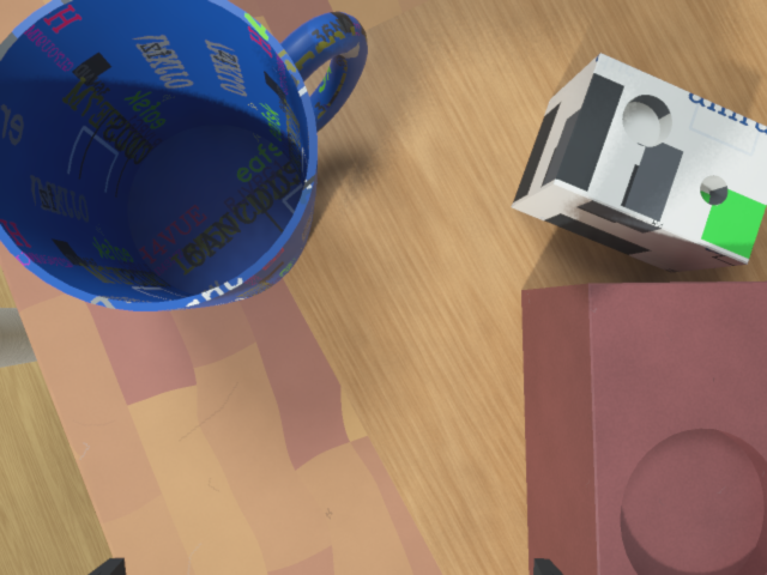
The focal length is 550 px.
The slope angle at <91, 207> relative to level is 88°.
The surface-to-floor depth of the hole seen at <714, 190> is 8 millimetres.
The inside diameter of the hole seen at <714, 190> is 10 millimetres.
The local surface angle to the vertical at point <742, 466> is 90°.
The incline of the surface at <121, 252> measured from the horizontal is 87°.
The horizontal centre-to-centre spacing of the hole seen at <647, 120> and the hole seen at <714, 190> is 31 millimetres.
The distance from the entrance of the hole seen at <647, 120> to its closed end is 6 millimetres.
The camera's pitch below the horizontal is 83°.
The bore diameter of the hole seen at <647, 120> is 17 millimetres.
